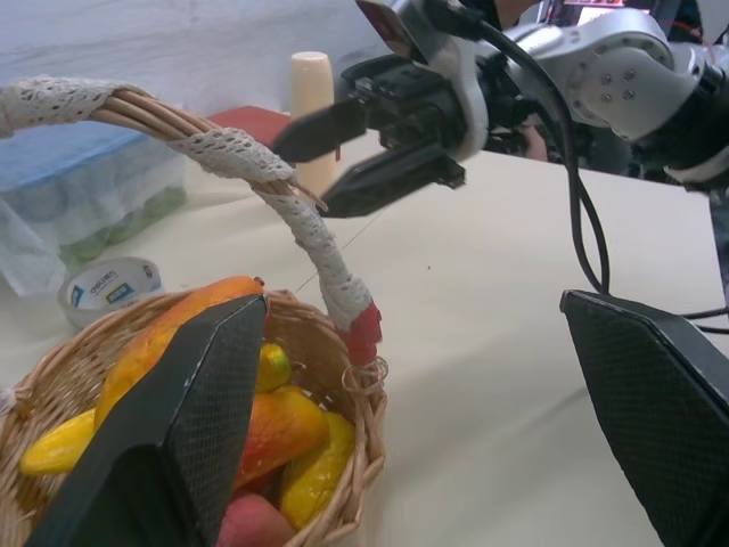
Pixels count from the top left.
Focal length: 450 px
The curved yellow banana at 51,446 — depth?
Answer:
Approximately 8.4 inches.
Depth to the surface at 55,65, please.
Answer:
Approximately 26.2 inches.
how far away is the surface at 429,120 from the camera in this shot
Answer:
Approximately 8.9 inches.
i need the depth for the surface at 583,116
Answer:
Approximately 10.4 inches.
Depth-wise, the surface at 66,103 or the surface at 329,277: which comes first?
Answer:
The surface at 66,103.
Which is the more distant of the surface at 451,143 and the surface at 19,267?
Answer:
The surface at 19,267.
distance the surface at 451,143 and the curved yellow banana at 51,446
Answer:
Approximately 9.7 inches.
